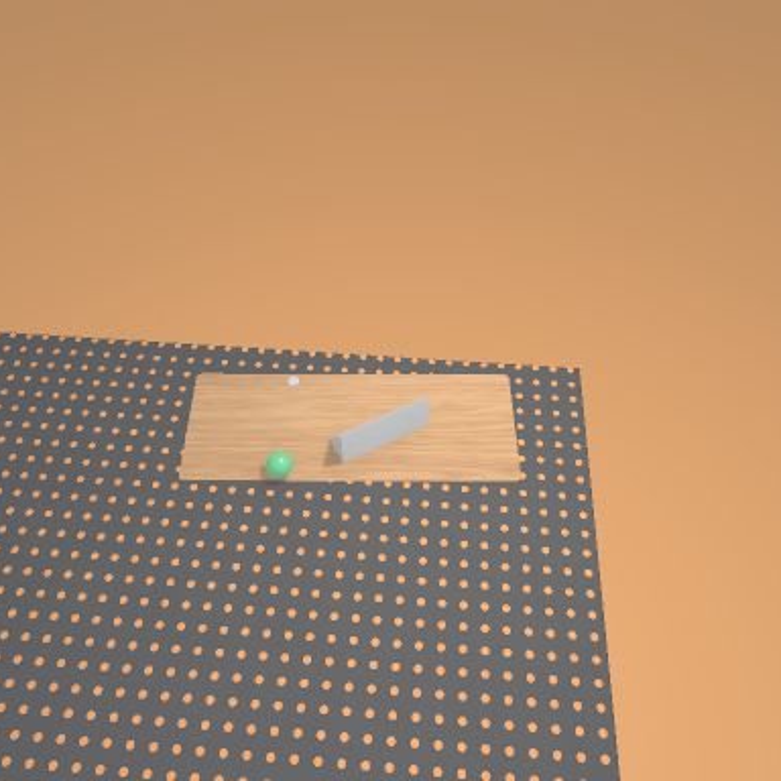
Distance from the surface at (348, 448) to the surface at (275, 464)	4.6 inches
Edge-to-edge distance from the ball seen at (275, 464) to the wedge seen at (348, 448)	2.9 inches
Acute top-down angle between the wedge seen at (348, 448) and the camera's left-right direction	28°
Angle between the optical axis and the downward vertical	33°
